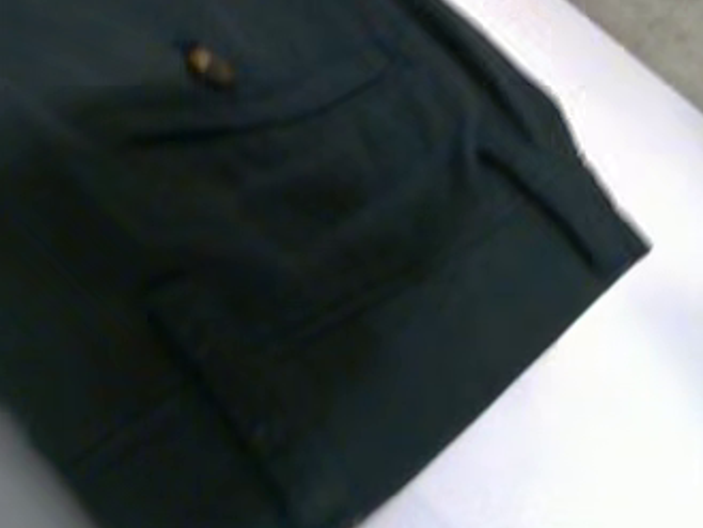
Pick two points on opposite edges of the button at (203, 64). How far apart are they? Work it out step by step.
Physical size ≈ 1.6 cm
Edge pixels: (187, 53), (233, 84)
Apparent size = sqrt((233 - 187)^2 + (84 - 53)^2) = 55 px
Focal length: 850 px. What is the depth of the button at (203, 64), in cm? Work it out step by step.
Distance = focal length * physical size / apparent size = 850 * 1.6 / 55 = 24.7 cm
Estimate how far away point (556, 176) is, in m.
0.251
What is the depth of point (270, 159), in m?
0.226
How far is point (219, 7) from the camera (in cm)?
26.4
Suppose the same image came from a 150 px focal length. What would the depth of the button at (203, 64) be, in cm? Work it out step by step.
Distance = focal length * physical size / apparent size = 150 * 1.6 / 55 = 4.4 cm
